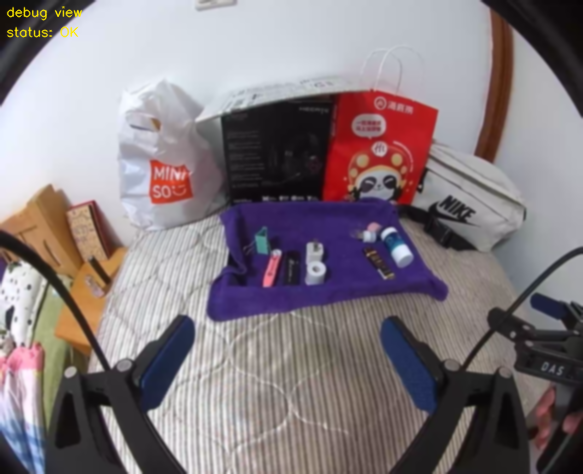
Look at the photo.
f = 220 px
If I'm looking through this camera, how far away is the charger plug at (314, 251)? approx. 0.36 m
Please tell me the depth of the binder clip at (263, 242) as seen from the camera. approx. 0.37 m
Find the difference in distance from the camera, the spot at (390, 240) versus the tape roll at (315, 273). approx. 0.06 m
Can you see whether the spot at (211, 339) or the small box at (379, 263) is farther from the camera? the small box at (379, 263)
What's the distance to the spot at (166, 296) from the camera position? approx. 0.33 m
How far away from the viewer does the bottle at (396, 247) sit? approx. 0.37 m
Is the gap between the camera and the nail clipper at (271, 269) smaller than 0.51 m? yes
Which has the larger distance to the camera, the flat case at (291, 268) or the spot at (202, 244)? the spot at (202, 244)
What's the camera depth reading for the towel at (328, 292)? approx. 0.31 m
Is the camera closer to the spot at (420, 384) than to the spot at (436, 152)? yes
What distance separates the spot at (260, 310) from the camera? approx. 0.31 m
